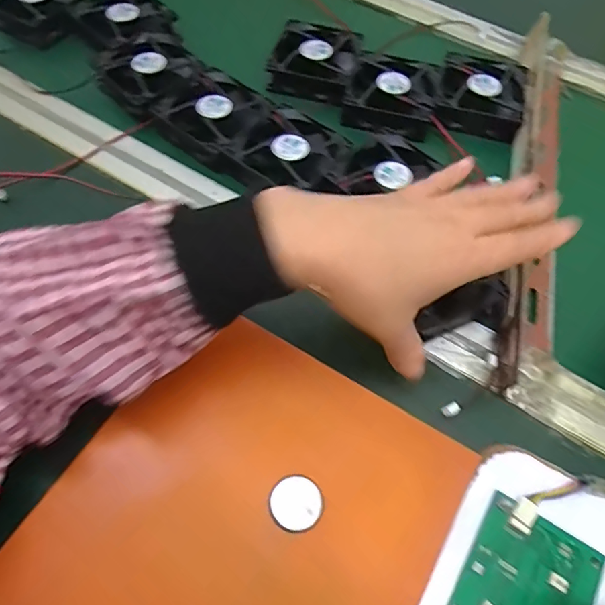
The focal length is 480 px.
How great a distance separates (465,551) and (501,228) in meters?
0.181

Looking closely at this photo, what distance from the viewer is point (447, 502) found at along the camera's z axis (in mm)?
276

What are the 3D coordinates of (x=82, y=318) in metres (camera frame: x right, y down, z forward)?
(-0.098, 0.007, 0.214)

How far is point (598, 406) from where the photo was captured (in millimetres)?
322

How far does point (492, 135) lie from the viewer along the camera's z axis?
444 millimetres

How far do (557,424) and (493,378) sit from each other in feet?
0.160

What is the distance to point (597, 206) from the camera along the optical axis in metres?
0.512

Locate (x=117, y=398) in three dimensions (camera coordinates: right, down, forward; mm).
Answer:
(-91, 47, 235)

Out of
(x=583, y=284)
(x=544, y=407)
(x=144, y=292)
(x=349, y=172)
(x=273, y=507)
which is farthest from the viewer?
(x=583, y=284)

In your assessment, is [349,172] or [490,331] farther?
[349,172]

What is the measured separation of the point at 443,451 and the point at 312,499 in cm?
8.4

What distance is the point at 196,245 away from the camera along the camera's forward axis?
223mm

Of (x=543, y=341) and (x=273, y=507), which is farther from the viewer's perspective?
(x=543, y=341)

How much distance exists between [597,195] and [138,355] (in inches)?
19.72

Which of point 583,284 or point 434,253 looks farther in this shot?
point 583,284

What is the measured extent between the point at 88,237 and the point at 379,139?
0.883ft

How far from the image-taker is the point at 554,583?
0.837ft

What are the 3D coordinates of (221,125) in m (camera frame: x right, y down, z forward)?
(-0.070, -0.151, 0.410)

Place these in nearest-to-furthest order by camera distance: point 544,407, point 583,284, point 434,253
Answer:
point 434,253 < point 544,407 < point 583,284

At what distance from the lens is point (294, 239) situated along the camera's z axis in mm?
219

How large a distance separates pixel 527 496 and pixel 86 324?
254 millimetres

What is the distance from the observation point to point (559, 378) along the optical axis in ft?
1.087

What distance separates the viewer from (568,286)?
0.527 metres
